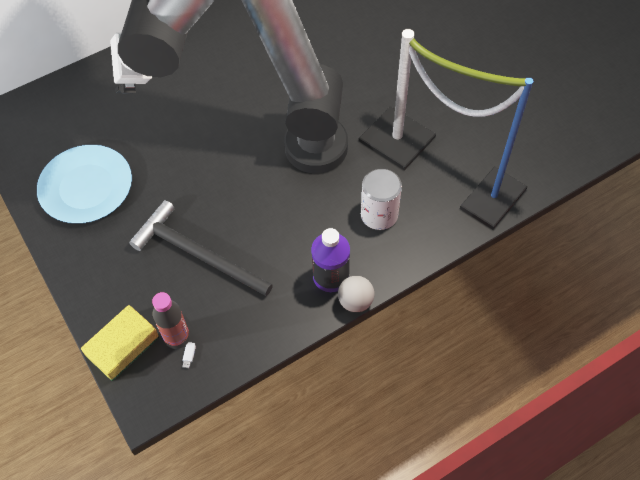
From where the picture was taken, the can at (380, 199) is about 4.9 ft away.
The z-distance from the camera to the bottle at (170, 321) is 4.5 ft.
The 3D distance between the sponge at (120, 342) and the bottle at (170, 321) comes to 0.4 ft.
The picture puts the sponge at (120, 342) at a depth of 4.7 ft.
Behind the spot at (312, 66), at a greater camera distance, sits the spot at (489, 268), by 3.2 ft.
